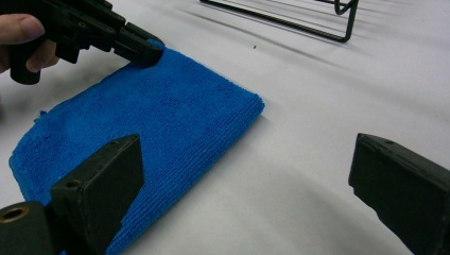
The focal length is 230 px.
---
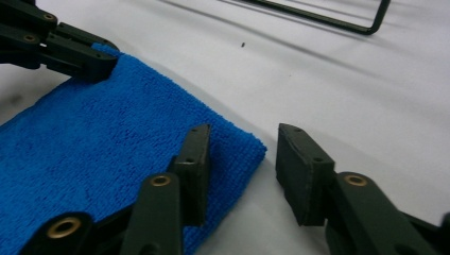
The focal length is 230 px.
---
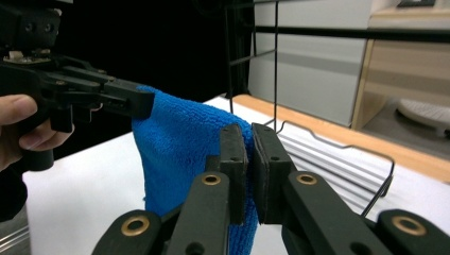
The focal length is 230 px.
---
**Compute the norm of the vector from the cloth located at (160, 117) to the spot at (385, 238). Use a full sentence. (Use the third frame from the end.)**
The distance from the cloth located at (160, 117) to the spot at (385, 238) is 159 mm.

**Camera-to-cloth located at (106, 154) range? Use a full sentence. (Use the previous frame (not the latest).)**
From the lens, the cloth located at (106, 154) is about 112 mm away.

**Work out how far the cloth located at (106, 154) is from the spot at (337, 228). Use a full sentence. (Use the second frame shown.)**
A string stretched from the cloth located at (106, 154) to the spot at (337, 228) would measure 103 mm.

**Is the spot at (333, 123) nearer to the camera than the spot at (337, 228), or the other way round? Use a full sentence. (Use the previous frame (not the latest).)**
Looking at the spot at (337, 228) and the spot at (333, 123), the camera sits closer to the spot at (337, 228).

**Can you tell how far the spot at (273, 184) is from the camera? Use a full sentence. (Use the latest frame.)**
The spot at (273, 184) lies at roughly 76 mm from the camera.

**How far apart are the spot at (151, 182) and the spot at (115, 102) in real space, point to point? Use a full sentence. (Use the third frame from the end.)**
Measured point to point, the spot at (151, 182) and the spot at (115, 102) are 97 mm apart.

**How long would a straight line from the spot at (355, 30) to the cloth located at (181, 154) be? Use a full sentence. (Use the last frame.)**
Taking depth into account, the spot at (355, 30) and the cloth located at (181, 154) are 1099 mm apart.

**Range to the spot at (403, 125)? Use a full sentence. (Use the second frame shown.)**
Seen from the camera, the spot at (403, 125) lies at a depth of 105 mm.

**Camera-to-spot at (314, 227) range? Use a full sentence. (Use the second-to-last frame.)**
The spot at (314, 227) sits 95 mm from the camera.

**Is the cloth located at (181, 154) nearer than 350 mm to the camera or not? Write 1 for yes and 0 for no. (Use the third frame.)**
1

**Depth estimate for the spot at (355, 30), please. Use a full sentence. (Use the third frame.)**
The camera is separated from the spot at (355, 30) by 978 mm.

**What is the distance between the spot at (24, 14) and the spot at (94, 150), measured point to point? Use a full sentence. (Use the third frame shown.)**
The estimated distance from the spot at (94, 150) to the spot at (24, 14) is 386 mm.

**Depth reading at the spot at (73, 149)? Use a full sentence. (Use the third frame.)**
The image puts the spot at (73, 149) at a depth of 1396 mm.

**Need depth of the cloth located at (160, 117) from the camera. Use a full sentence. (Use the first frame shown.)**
The estimated depth of the cloth located at (160, 117) from the camera is 181 mm.

